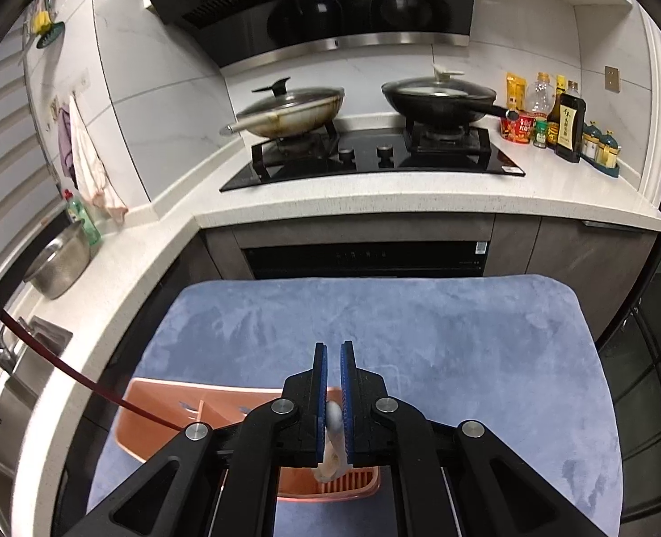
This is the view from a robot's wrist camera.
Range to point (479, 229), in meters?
Close to 0.521 meters.

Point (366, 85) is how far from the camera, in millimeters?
The camera is 839 millimeters from point (366, 85).

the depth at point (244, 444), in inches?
Roughly 2.3 inches.

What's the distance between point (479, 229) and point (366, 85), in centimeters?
Around 68.5 centimeters, point to point.

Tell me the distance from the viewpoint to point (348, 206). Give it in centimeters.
About 53.3 centimeters.

